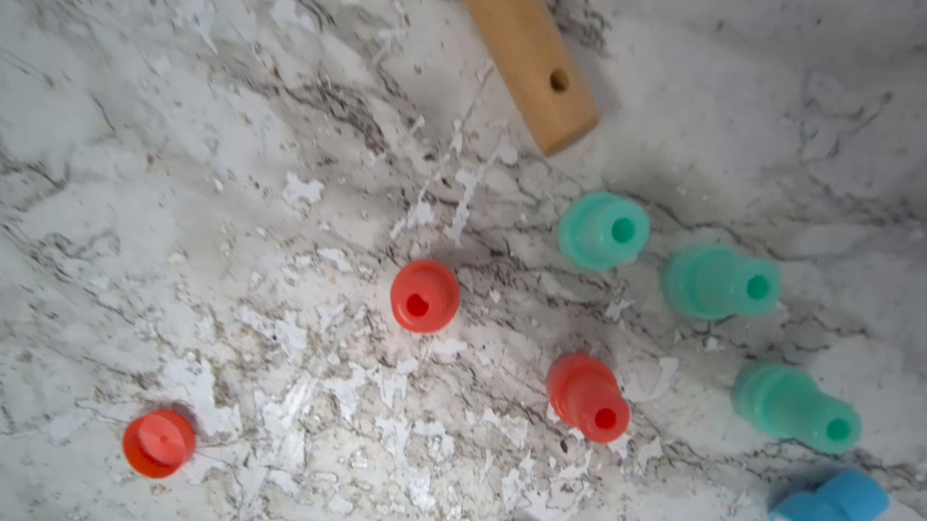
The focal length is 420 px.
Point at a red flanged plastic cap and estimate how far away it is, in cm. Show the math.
Location: (157, 440)
Endpoints: (127, 459), (191, 427)
Span in pixels = sqrt((191 - 127)^2 + (459 - 427)^2) = 72 px
Physical span: about 3.0 cm
Distance = focal length * physical span / span in pixels = 420 * 3.0 / 72 = 17.5 cm
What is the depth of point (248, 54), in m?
0.16
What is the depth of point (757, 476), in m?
0.19
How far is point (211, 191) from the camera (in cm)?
16.7
